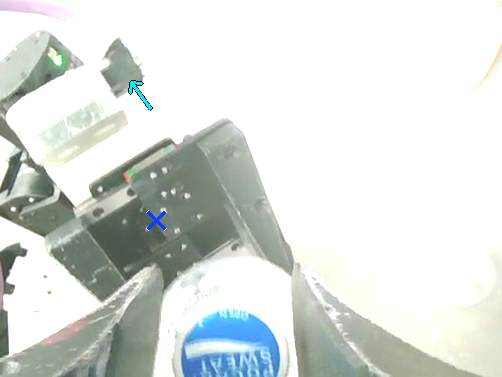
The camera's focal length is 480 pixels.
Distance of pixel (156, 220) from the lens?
That's 247 millimeters.
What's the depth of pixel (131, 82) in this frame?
Around 210 millimeters.
